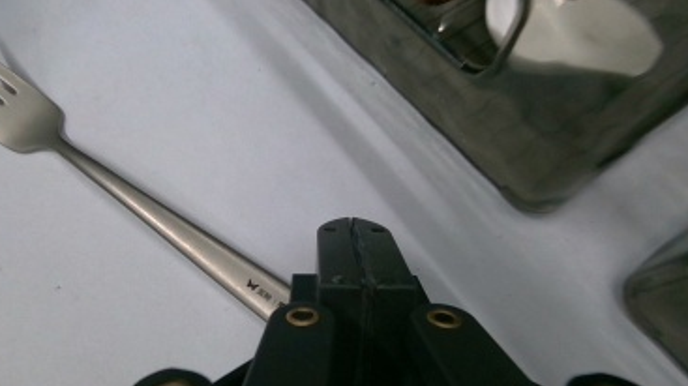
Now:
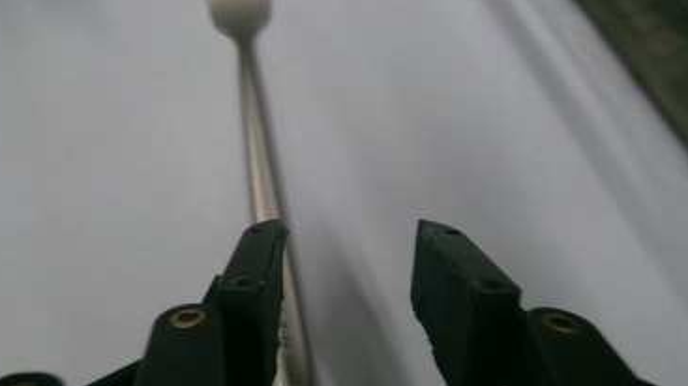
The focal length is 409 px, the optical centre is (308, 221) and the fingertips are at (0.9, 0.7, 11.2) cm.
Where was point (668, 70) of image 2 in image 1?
[457, 108]
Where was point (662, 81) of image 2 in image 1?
[454, 119]
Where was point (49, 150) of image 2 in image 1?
out of view
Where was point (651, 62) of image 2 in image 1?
[441, 102]
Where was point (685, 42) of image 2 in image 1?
[466, 81]
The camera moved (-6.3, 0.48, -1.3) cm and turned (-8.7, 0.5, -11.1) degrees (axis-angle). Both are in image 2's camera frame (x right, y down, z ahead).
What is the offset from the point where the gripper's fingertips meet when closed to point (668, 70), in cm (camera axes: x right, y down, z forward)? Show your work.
In image 1: (457, 108)
Lens distortion: small
Without the rotation = (457, 108) rotated by (8.7, -0.5, 11.1) degrees = (486, 71)
Parallax in x = 486 - 668 = -182 px
Pixels from centre = 486 - 308 = 178 px
Depth = (focal length × move right - pixels from centre × move ahead) / parallax = (409 × (-6.3) - 178 × (-1.3)) / (-182) = (-2576.7 - (-231.4)) / (-182) = -2345.3 / (-182) = 12.9 cm
Right of the camera = (x - centre x) × depth / focal length = (668 - 308) × 12.9 / 409 = 11.4 cm
Down from the camera = (y - centre y) × depth / focal length = (70 - 221) × 12.9 / 409 = -4.8 cm
From the fingertips = (right, down, depth) - fingertips = (11.4, -4.8, 12.9) - (0.9, 0.7, 11.2) = (10.5, -5.5, 1.7) cm
Between the fingers? no
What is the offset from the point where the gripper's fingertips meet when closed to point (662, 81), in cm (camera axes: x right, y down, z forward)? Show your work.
In image 1: (454, 119)
Lens distortion: small
Without the rotation = (454, 119) rotated by (8.7, -0.5, 11.1) degrees = (480, 83)
Parallax in x = 480 - 662 = -182 px
Pixels from centre = 480 - 308 = 172 px
Depth = (focal length × move right - pixels from centre × move ahead) / parallax = (409 × (-6.3) - 172 × (-1.3)) / (-182) = (-2576.7 - (-223.6)) / (-182) = -2353.1 / (-182) = 12.9 cm
Right of the camera ≈ 11.3 cm
Down from the camera ≈ -4.5 cm
From the fingertips = (right, down, depth) - fingertips = (11.3, -4.5, 12.9) - (0.9, 0.7, 11.2) = (10.4, -5.2, 1.7) cm
Between the fingers? no
